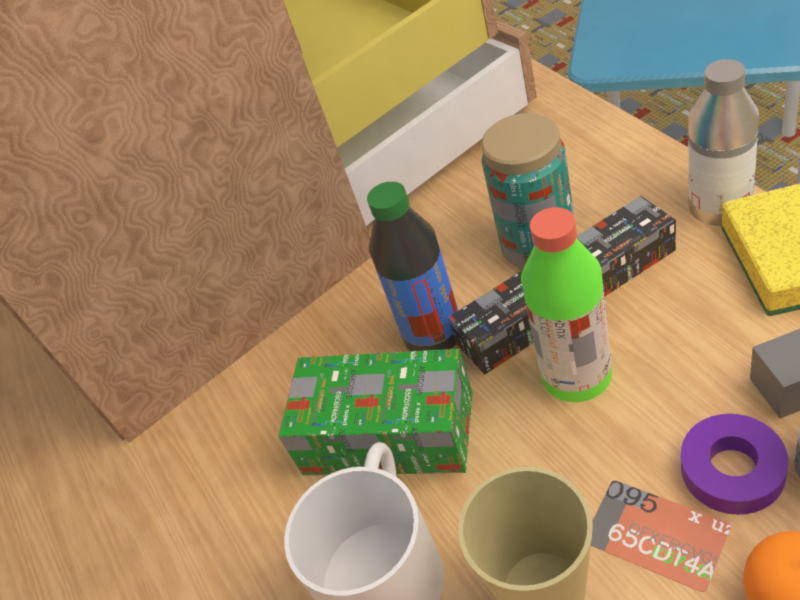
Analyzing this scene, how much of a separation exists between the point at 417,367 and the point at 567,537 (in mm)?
172

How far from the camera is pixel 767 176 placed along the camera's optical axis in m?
1.912

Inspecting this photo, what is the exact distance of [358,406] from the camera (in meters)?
0.667

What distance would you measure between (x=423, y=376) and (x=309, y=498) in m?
0.131

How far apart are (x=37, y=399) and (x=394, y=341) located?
0.353m

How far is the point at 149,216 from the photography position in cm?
68.0

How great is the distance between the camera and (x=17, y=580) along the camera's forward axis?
710 millimetres

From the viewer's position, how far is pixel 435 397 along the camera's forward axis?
0.655 meters

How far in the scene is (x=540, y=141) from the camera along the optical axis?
71.0 cm

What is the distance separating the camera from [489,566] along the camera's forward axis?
577 millimetres

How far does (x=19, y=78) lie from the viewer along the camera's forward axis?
56.9 cm

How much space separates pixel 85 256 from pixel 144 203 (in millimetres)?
59

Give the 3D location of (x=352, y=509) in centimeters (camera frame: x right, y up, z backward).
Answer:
(-3.5, -15.2, -63.8)

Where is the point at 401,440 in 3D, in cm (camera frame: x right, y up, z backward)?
(0.1, -10.4, -64.9)

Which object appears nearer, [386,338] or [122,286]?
[122,286]

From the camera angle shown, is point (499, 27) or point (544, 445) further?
point (499, 27)

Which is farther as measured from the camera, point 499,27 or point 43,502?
point 499,27

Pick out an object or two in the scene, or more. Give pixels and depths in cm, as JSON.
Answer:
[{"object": "card", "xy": [659, 535], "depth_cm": 60.5}, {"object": "bottle", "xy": [566, 309], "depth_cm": 61.0}]
